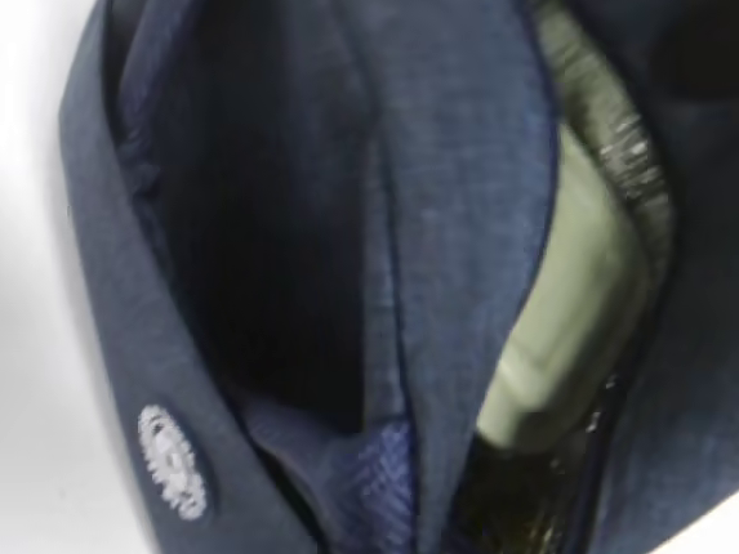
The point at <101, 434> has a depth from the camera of 272 mm.
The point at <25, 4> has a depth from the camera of 302 mm.
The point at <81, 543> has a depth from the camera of 263 mm.
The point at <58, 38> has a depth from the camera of 302 mm.
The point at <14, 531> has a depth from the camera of 259 mm.
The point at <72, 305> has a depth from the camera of 284 mm.
